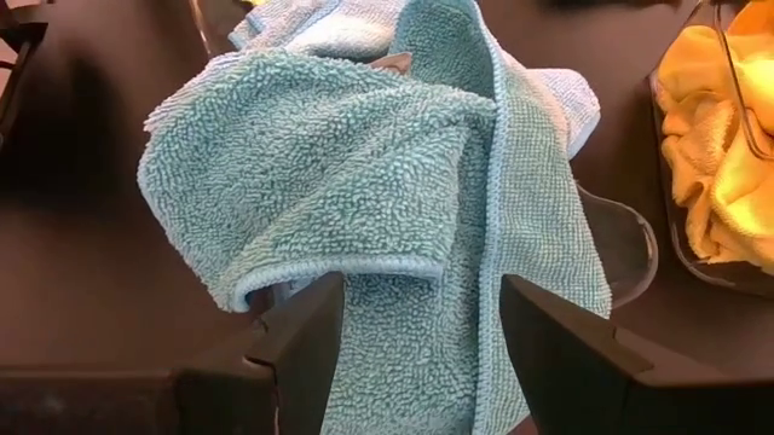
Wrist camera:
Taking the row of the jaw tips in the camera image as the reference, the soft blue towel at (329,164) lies above it.
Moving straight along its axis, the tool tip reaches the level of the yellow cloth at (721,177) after 0.16m.
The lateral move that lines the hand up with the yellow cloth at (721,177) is 0.22m to the right.
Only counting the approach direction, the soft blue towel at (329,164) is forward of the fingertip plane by 0.05m.
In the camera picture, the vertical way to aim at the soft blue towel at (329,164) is up.
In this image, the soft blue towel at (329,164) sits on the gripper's left.
